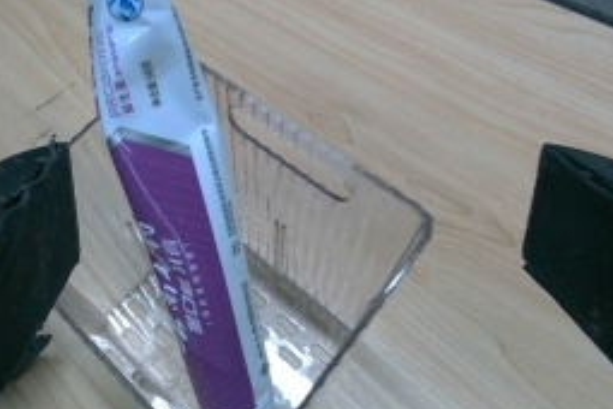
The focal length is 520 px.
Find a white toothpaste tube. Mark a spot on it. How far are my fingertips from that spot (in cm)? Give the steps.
Where the fingertips would meet: pixel (297, 172), depth ≈ 11.2 cm
White toothpaste tube: pixel (157, 107), depth ≈ 17.3 cm
Forward = object depth - fingertip depth = 17.3 - 11.2 = 6.1 cm
Right of the fingertips ≈ -4.1 cm
Down from the fingertips ≈ -1.7 cm
Distance = √(forward² + right² + down²) = √(6.1² + (-4.1)² + (-1.7)²) = 7.5 cm
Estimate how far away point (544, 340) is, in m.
0.23
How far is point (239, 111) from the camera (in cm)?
18.7
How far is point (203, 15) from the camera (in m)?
0.37
